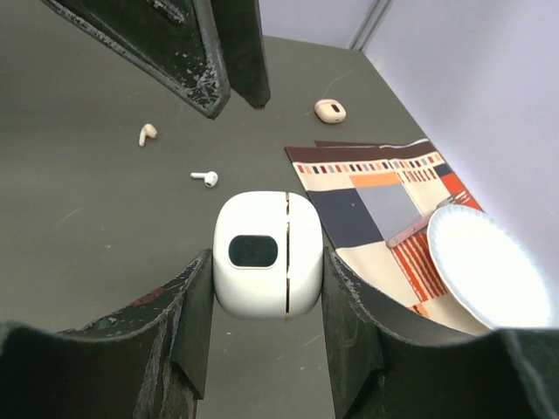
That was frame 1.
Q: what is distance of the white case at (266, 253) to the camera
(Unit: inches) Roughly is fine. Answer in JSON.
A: {"estimate_in": 5}
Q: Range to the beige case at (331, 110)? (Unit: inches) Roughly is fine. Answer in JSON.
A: {"estimate_in": 23}
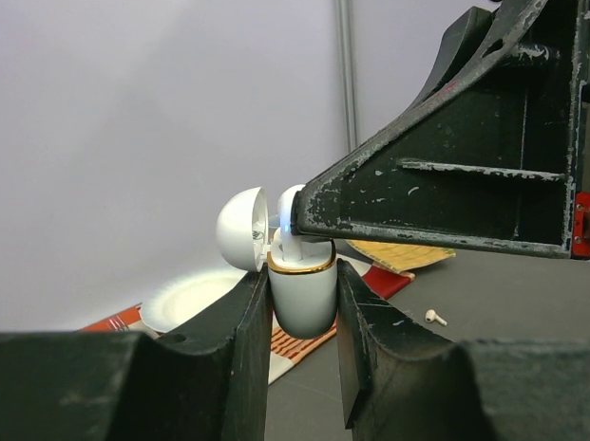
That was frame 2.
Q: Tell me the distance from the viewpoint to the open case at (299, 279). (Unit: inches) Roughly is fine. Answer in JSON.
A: {"estimate_in": 4}
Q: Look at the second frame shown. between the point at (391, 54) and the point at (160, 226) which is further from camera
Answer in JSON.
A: {"estimate": "point at (391, 54)"}
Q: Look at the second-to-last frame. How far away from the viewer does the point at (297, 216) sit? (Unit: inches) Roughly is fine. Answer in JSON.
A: {"estimate_in": 5}
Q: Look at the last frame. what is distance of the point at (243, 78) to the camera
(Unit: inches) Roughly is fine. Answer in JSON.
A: {"estimate_in": 31}
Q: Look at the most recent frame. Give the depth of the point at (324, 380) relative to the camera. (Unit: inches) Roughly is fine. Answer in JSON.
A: {"estimate_in": 18}
